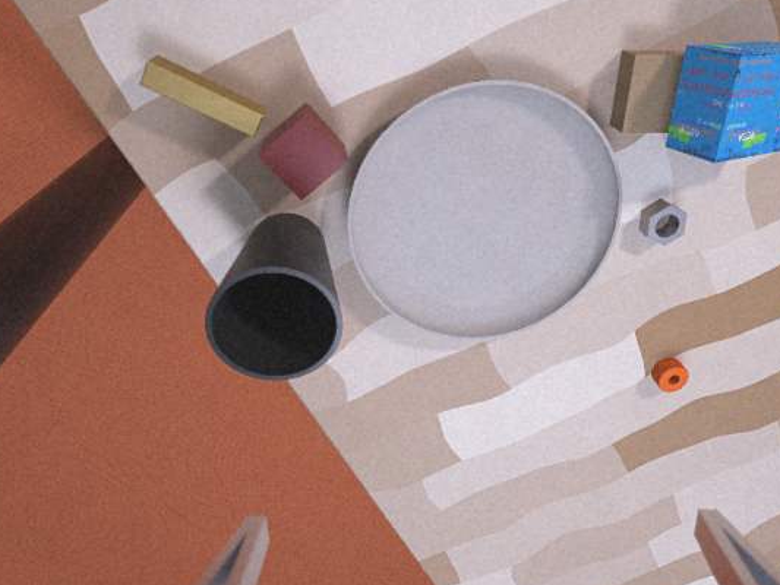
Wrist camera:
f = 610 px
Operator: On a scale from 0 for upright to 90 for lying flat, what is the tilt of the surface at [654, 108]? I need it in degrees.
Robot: 90
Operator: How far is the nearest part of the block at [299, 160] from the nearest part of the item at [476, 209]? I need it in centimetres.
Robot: 1
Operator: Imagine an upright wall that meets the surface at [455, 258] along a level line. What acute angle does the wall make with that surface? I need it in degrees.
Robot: 90
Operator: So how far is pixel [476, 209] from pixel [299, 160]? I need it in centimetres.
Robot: 12
